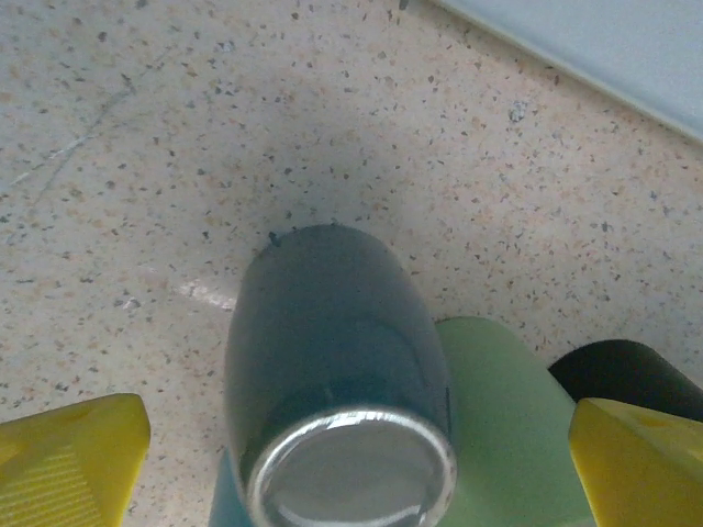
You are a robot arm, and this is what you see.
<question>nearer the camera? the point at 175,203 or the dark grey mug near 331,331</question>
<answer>The dark grey mug near 331,331, it seems.</answer>
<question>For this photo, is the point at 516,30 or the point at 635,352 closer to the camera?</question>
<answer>The point at 516,30 is in front.</answer>
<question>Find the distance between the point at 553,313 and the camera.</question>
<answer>21.4 cm or so.</answer>
